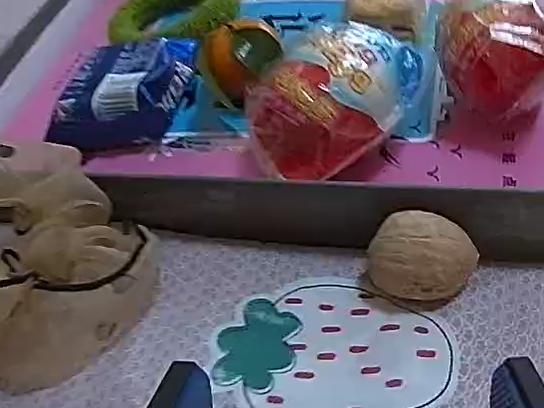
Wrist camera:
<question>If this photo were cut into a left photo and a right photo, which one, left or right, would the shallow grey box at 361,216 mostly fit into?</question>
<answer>right</answer>
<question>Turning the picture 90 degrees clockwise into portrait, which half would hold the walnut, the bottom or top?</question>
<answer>bottom</answer>
